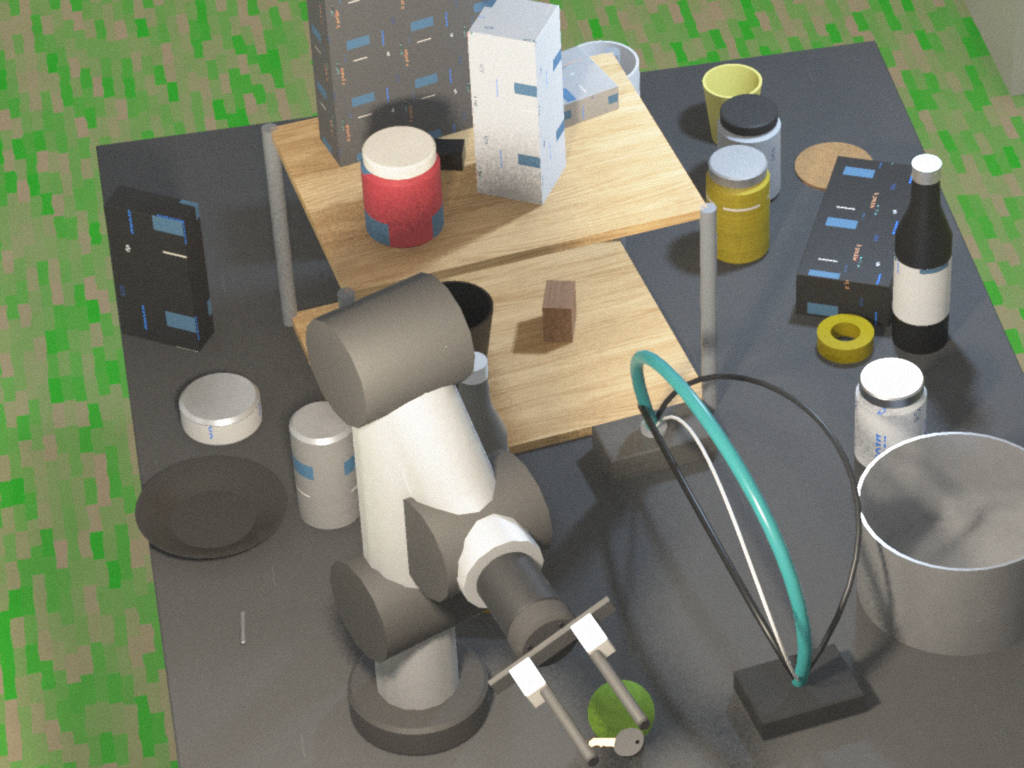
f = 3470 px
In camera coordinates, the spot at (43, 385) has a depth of 5.12 m.
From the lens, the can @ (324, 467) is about 3.47 m away.
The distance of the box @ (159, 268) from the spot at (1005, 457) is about 0.92 m.
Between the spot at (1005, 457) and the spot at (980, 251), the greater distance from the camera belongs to the spot at (980, 251).
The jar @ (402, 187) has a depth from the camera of 3.40 m.
